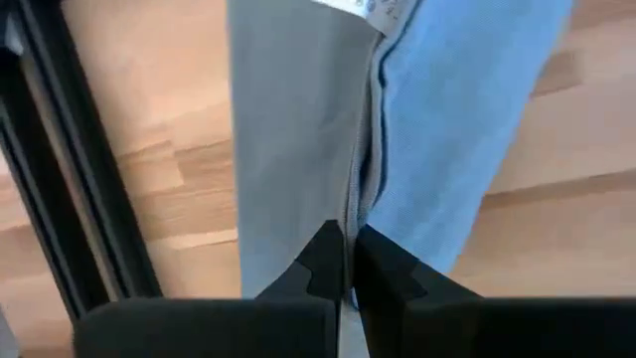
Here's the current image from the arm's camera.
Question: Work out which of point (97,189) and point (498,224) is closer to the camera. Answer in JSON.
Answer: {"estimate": "point (498,224)"}

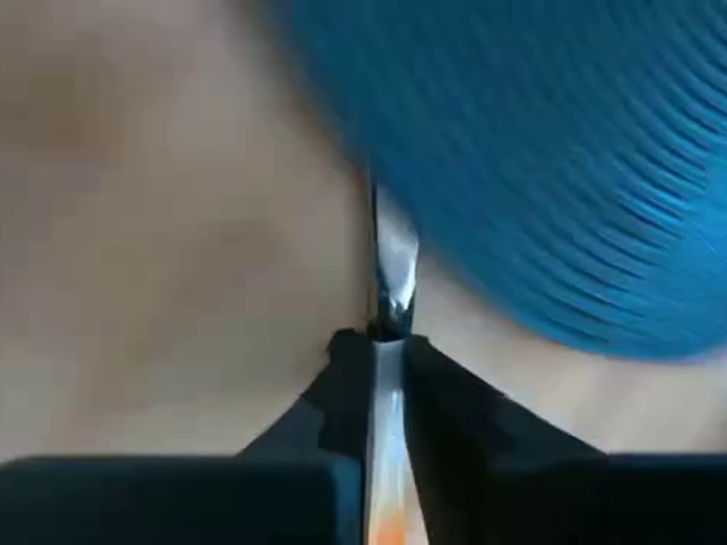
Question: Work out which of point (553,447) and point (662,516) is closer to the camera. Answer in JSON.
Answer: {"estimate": "point (662,516)"}

